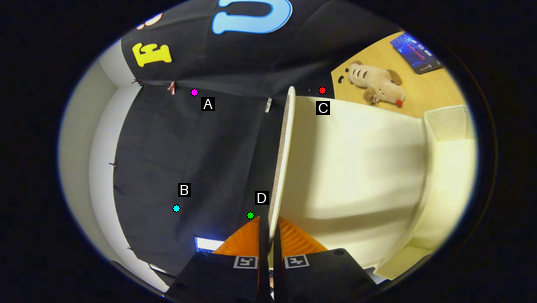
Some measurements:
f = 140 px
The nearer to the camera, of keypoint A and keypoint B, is keypoint B.
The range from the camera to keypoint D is seventy-five centimetres.
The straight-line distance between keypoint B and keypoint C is one hundred twenty centimetres.
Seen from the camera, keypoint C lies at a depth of seventy-nine centimetres.
